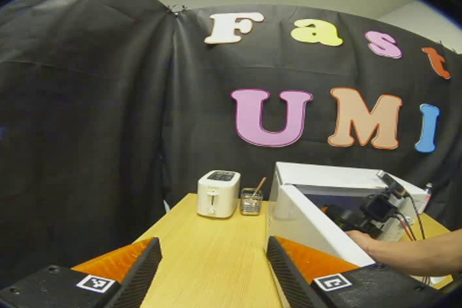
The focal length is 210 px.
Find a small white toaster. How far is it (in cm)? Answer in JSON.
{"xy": [218, 185], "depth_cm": 65.1}
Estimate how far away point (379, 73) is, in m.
0.62
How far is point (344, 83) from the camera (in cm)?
68.8
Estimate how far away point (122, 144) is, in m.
0.69
